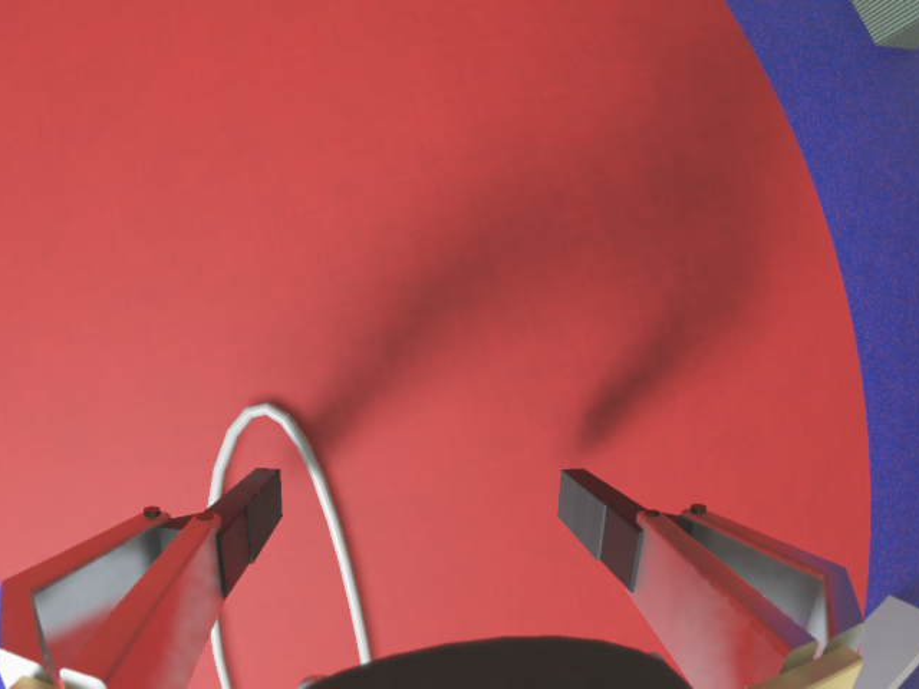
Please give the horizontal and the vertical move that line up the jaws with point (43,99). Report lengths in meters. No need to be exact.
0.19 m left, then 0.18 m up.
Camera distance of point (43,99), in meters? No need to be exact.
0.19 m.
